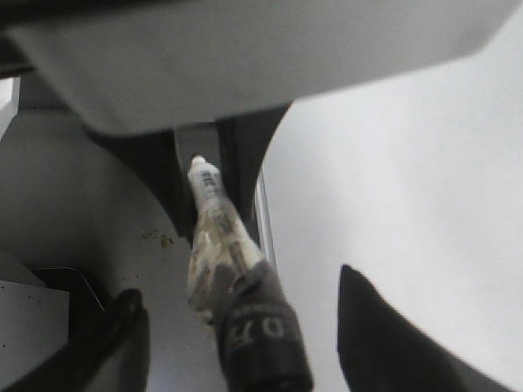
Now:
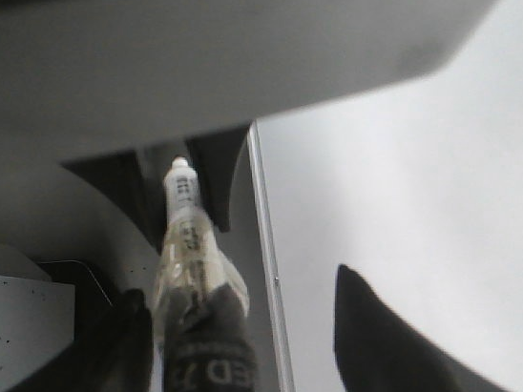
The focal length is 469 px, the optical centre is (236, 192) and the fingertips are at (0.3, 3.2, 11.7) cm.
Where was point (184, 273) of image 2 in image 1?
[224, 252]
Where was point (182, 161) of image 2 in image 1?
[201, 159]
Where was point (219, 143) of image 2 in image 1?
[253, 134]
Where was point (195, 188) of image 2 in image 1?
[219, 181]
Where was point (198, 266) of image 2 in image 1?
[236, 245]
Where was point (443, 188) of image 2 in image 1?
[437, 193]
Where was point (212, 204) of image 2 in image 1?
[239, 194]
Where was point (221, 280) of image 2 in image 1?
[257, 258]
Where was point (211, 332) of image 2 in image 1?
[261, 295]
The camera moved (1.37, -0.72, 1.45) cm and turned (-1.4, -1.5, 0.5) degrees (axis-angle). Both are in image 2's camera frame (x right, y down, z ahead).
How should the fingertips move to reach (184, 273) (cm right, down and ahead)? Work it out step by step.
In image 1: (224, 252)
Lens distortion: small
Corrected for the turn = (224, 252) rotated by (1.4, 1.5, -0.5) degrees = (237, 240)
Parallax in x = 237 - 184 = 53 px
Pixels from centre = 237 - 236 = 1 px
Depth = (focal length * move right - pixels from centre * move ahead) / parallax = (469 * 1.37 - 1 * 1.45) / 53 = (642.53 - 1.45) / 53 = 641.08 / 53 = 12.1 cm
Right of the camera = (x - centre x) * depth / focal length = (184 - 236) * 12.1 / 469 = -1.3 cm
Down from the camera = (y - centre y) * depth / focal length = (273 - 192) * 12.1 / 469 = 2.1 cm
From the fingertips = (right, down, depth) - fingertips = (-1.3, 2.1, 12.1) - (0.3, 3.2, 11.7) = (-1.6, -1.1, 0.4) cm
If I closed now, would that point be between the fingertips? maybe
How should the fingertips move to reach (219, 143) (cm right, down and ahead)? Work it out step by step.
In image 1: (253, 134)
Lens distortion: small
Corrected for the turn = (253, 134) rotated by (1.4, 1.5, -0.5) degrees = (265, 122)
Parallax in x = 265 - 219 = 46 px
Pixels from centre = 265 - 236 = 29 px
Depth = (focal length * move right - pixels from centre * move ahead) / parallax = (469 * 1.37 - 29 * 1.45) / 46 = (642.53 - 42.05) / 46 = 600.48 / 46 = 13.1 cm
Right of the camera = (x - centre x) * depth / focal length = (219 - 236) * 13.1 / 469 = -0.5 cm
Down from the camera = (y - centre y) * depth / focal length = (143 - 192) * 13.1 / 469 = -1.4 cm
From the fingertips = (right, down, depth) - fingertips = (-0.5, -1.4, 13.1) - (0.3, 3.2, 11.7) = (-0.8, -4.6, 1.4) cm
If I closed now, would that point be between the fingertips? no
